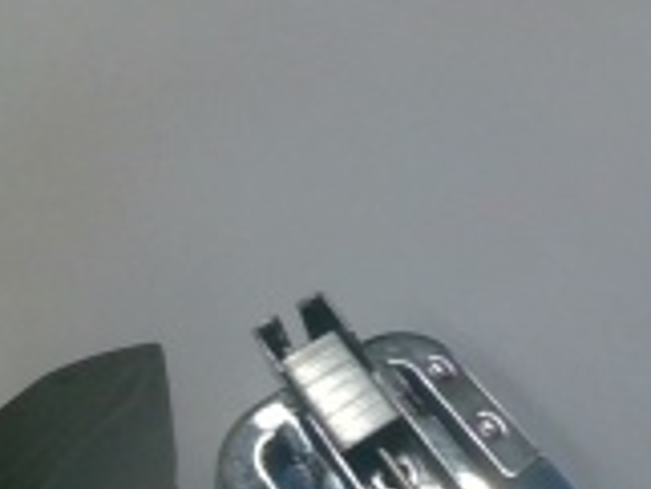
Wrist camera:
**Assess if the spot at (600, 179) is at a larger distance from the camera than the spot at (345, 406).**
yes

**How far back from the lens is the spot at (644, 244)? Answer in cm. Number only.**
20.8

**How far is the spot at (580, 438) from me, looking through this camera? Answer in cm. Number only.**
17.6

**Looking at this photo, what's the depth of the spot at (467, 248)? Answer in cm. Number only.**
22.1

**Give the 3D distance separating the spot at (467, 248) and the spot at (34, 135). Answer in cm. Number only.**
15.0

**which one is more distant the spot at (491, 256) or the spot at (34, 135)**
spot at (34, 135)

